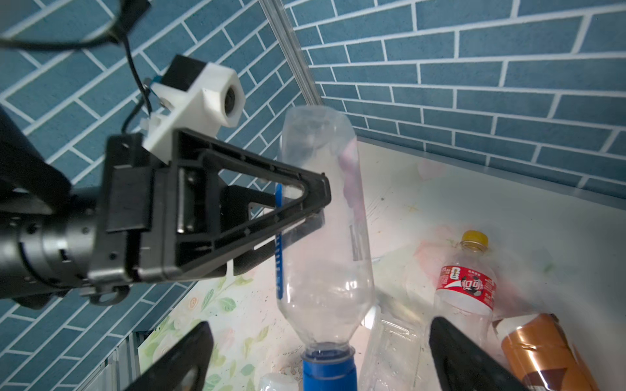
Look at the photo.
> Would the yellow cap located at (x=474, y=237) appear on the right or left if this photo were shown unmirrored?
Right
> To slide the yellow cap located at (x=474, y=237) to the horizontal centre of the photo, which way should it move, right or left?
Left
